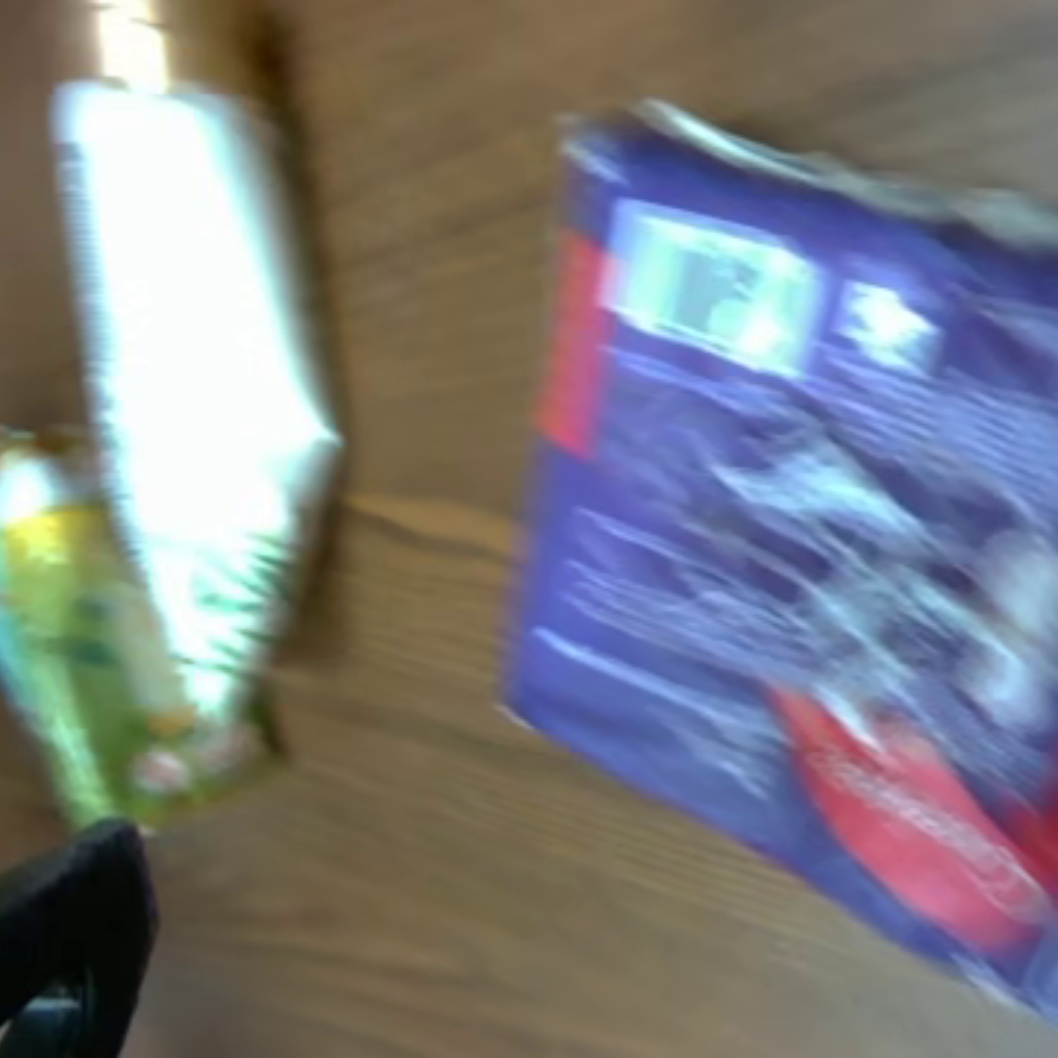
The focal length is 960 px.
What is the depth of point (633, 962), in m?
0.280
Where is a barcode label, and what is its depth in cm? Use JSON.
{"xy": [712, 283], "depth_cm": 16.0}
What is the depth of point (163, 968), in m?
0.444
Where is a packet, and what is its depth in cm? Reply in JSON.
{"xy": [39, 586], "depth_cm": 29.9}
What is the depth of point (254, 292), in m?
0.262
